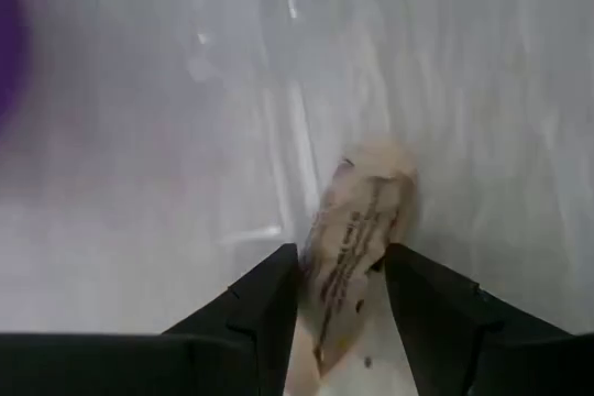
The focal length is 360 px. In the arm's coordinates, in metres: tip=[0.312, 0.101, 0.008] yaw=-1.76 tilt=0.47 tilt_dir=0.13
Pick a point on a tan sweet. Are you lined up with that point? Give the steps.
Tan sweet: at (359, 220)
Going straight down, the gripper lands at: (347, 263)
Gap right in the picture: about 0.004 m
Gap up in the picture: about 0.013 m
Picture right, in the arm's axes = (cos(yaw), sin(yaw)) = (cos(-1.76), sin(-1.76)) = (-0.188, -0.982)
Picture up, in the arm's axes = (-sin(yaw), cos(yaw)) = (0.982, -0.188)
Move = gap right * picture right + gap up * picture up = 0.004 * (-0.188, -0.982) + 0.013 * (0.982, -0.188) = (0.012, -0.006) m
Target = tip + move = (0.312, 0.101) + (0.012, -0.006) = (0.324, 0.095) m
Length of the move = sqrt(0.012^2 + (-0.006)^2) = 0.013 m
Lined up (within 0.02 m)? 0.013 < 0.02, so yes
